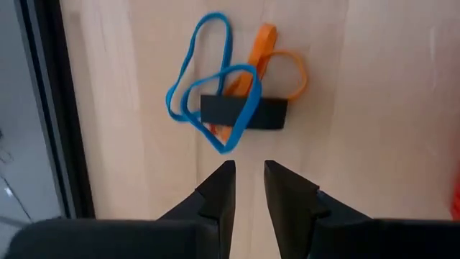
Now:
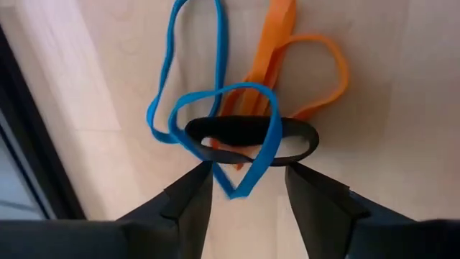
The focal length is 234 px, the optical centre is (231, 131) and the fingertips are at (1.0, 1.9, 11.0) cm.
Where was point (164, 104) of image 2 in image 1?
[180, 90]
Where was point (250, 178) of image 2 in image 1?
[234, 138]
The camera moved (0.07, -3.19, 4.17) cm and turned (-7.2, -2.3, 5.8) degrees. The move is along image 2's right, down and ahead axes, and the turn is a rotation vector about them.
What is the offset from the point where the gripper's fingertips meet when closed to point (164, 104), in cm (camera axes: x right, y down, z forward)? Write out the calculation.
In image 1: (180, 90)
Lens distortion: small
With the camera's turn undone = (180, 90) rotated by (7.2, 2.3, -5.8) degrees = (183, 64)
Shift in y = 64 - 104 = -40 px
Pixels from centre = 64 - 131 = -67 px
Depth = (focal length * move down - pixels from centre * move ahead) / shift = (234 * (-3.19) - (-67) * 4.17) / (-40) = (-746.46 - (-279.39)) / (-40) = -467.07 / (-40) = 11.7 cm
Right of the camera = (x - centre x) * depth / focal length = (164 - 231) * 11.7 / 234 = -3.4 cm
Down from the camera = (y - centre y) * depth / focal length = (104 - 131) * 11.7 / 234 = -1.3 cm
Offset = (right, down, depth) - fingertips = (-3.4, -1.3, 11.7) - (1.0, 1.9, 11.0) = (-4.4, -3.2, 0.7) cm
Between the fingers? no
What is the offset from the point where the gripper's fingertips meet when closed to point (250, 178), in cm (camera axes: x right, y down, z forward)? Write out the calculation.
In image 1: (234, 138)
Lens distortion: small
With the camera's turn undone = (234, 138) rotated by (7.2, 2.3, -5.8) degrees = (243, 108)
Shift in y = 108 - 178 = -70 px
Pixels from centre = 108 - 131 = -23 px
Depth = (focal length * move down - pixels from centre * move ahead) / shift = (234 * (-3.19) - (-23) * 4.17) / (-70) = (-746.46 - (-95.91)) / (-70) = -650.55 / (-70) = 9.3 cm
Right of the camera = (x - centre x) * depth / focal length = (250 - 231) * 9.3 / 234 = 0.8 cm
Down from the camera = (y - centre y) * depth / focal length = (178 - 131) * 9.3 / 234 = 1.9 cm
Offset = (right, down, depth) - fingertips = (0.8, 1.9, 9.3) - (1.0, 1.9, 11.0) = (-0.2, 0.0, -1.7) cm
Between the fingers? yes
